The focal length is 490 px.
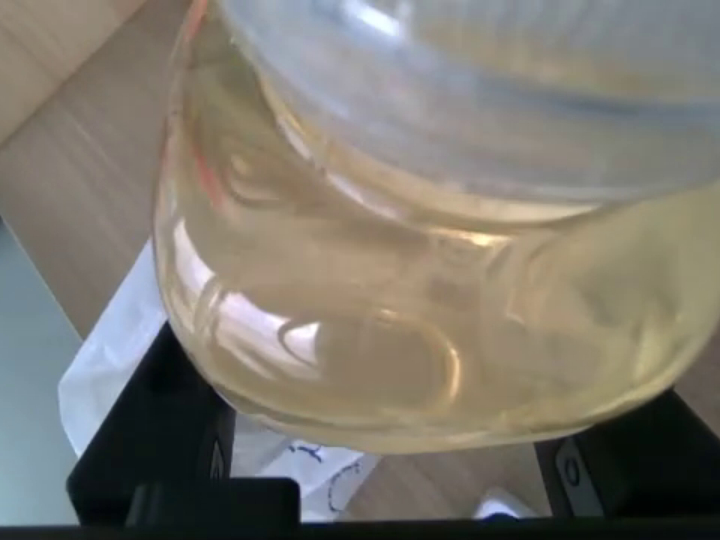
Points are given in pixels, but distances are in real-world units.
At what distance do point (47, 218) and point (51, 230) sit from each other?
1.9 centimetres

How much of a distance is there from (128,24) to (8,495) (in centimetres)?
117.8

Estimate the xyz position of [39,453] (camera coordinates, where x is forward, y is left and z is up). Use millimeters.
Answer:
(1167, 805, -463)

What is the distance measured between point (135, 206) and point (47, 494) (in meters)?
1.046

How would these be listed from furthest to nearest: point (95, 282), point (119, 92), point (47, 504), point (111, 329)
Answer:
point (47, 504)
point (119, 92)
point (95, 282)
point (111, 329)

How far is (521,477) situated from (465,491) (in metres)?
0.034

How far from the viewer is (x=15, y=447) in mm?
1185

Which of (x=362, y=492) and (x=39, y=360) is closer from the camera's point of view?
(x=362, y=492)

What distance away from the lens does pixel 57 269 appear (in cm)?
44.9

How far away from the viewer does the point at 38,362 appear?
1283mm

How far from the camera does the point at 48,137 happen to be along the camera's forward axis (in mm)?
534

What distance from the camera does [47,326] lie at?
1.327 meters

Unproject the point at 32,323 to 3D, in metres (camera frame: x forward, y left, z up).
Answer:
(1.339, 0.946, -0.154)

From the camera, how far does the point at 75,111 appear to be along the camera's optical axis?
1.768ft

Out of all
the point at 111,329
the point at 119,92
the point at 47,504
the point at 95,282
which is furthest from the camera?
the point at 47,504

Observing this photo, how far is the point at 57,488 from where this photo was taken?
112.1 cm

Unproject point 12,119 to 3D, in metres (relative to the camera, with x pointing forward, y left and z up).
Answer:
(0.552, 0.416, 0.181)

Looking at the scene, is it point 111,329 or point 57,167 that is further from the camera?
point 57,167

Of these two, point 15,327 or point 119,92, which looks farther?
point 15,327

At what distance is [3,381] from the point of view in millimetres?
1273

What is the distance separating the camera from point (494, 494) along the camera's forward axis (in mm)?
299

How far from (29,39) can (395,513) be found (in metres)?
0.605

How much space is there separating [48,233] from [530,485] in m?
0.480
